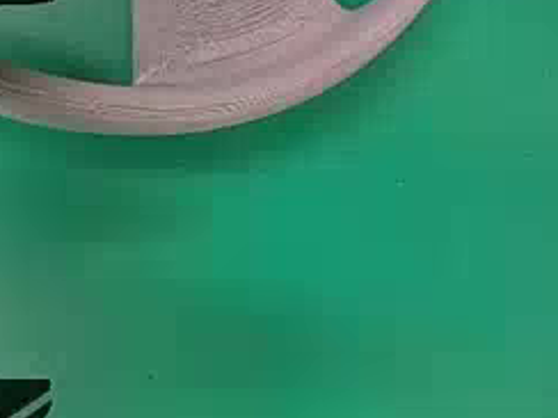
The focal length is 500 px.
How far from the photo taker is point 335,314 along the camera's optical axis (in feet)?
1.02

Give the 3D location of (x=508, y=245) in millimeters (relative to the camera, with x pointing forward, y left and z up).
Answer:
(327, -155, -25)

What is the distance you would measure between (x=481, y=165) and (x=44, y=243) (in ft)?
0.87

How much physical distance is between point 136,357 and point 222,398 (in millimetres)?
58

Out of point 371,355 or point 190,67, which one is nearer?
point 190,67

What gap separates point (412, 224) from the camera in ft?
1.03

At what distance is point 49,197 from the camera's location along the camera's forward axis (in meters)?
0.26

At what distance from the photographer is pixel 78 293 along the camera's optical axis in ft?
0.91

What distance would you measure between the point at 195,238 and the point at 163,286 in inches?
1.31

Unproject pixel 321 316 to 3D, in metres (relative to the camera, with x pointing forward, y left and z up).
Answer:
(0.309, -0.027, -0.067)

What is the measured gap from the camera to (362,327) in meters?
0.32

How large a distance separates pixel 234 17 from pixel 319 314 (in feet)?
0.60

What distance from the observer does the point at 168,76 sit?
26.1cm

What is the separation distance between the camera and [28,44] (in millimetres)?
255

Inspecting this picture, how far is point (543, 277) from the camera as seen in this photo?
1.099 ft

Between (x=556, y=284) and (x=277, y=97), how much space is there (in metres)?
0.24

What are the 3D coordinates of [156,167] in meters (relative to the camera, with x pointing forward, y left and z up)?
(0.274, 0.067, 0.023)

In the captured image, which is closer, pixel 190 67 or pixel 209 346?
pixel 190 67

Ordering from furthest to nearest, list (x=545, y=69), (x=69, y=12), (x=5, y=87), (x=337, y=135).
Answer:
(x=545, y=69)
(x=337, y=135)
(x=69, y=12)
(x=5, y=87)

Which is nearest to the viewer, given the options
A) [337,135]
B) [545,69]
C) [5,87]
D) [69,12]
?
[5,87]

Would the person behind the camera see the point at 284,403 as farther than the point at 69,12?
Yes

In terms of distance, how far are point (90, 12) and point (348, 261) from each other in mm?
203

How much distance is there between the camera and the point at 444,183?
0.31m
